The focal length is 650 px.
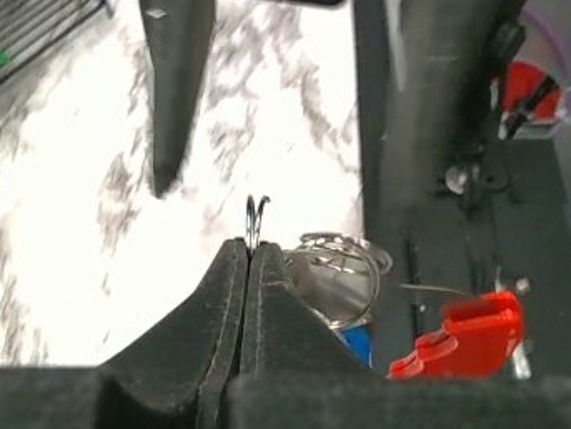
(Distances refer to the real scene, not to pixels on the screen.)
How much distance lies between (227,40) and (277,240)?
0.757 feet

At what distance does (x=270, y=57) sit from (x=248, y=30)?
0.142ft

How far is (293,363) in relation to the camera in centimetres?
8.1

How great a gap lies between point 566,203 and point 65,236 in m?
0.401

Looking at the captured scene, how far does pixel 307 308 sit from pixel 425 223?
0.430 meters

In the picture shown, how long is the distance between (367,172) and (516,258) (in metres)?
0.136

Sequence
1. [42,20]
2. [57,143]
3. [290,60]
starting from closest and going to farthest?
[57,143] < [290,60] < [42,20]

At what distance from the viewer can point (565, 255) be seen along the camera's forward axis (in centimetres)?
49.3

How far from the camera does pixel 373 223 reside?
51.9cm

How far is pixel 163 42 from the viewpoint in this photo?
13.6cm

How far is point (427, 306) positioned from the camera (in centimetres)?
48.2

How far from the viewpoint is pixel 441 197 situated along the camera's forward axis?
53.0 cm

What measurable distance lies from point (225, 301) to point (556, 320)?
42.0cm

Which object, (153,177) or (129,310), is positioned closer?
(153,177)

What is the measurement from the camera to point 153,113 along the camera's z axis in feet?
0.458

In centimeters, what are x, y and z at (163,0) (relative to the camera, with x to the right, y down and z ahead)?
(-2.6, -4.5, 13.4)

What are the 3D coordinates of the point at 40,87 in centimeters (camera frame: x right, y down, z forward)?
(-23.4, -12.2, 61.4)

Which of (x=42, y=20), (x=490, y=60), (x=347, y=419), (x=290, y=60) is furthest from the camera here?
(x=42, y=20)

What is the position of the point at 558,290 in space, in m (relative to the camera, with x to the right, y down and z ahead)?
(0.199, 0.055, 0.479)

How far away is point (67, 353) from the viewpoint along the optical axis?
474 mm

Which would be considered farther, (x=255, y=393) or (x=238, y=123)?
(x=238, y=123)

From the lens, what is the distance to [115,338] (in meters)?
0.479

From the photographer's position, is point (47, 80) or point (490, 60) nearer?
point (490, 60)
